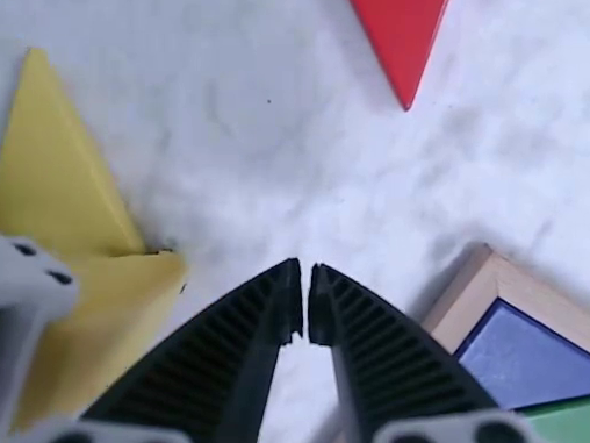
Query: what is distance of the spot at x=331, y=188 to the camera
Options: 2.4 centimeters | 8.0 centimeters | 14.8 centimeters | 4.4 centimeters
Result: 14.8 centimeters
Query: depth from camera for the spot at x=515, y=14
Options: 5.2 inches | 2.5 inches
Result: 5.2 inches
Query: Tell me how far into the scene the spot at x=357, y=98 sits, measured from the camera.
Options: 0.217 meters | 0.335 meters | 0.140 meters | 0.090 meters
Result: 0.140 meters
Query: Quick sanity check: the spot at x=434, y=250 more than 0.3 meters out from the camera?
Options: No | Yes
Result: No
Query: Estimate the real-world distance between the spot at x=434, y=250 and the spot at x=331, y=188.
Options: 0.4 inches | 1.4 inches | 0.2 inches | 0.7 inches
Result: 1.4 inches
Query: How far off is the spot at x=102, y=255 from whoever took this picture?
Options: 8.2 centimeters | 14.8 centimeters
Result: 14.8 centimeters
